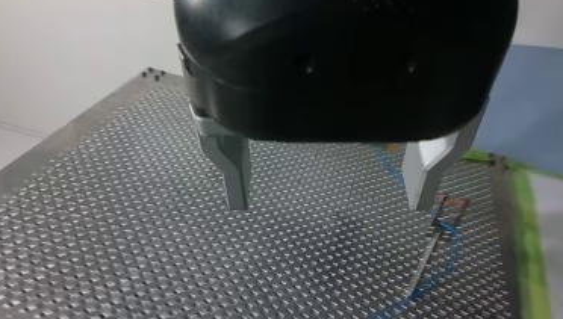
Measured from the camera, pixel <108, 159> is 76.9cm away.
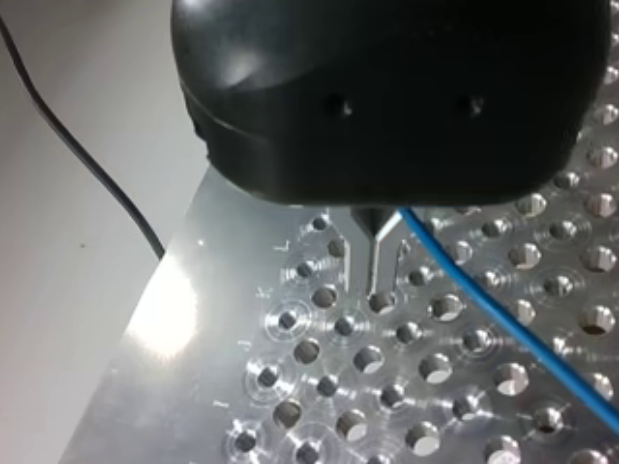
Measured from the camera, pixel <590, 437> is 14.1cm away.
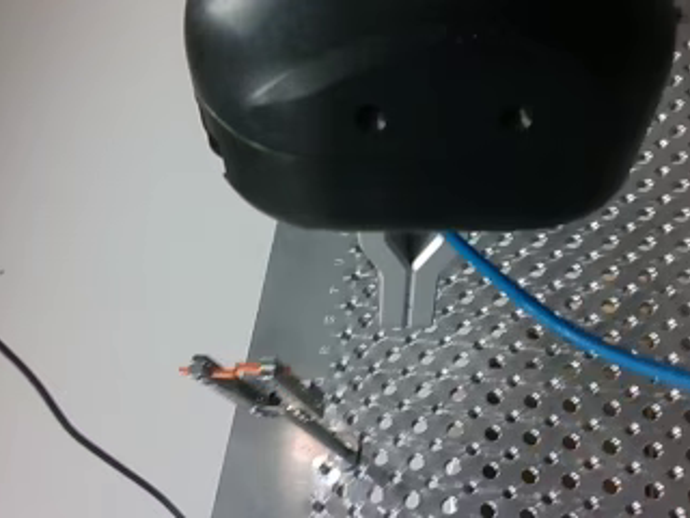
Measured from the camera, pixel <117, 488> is 109.6cm away.
